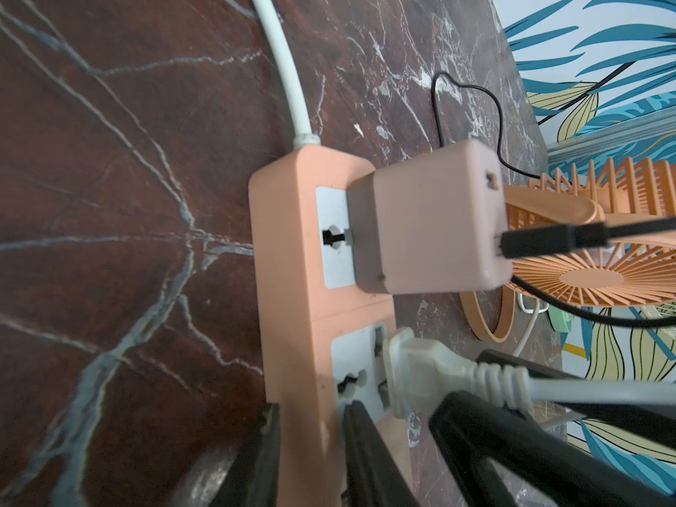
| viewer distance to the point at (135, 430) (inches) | 3.0 |
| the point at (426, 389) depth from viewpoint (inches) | 3.9 |
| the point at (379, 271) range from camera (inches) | 3.7 |
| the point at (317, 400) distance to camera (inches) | 3.5 |
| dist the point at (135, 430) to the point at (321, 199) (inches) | 3.4 |
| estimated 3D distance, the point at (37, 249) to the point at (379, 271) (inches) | 3.7 |
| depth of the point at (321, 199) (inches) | 3.8 |
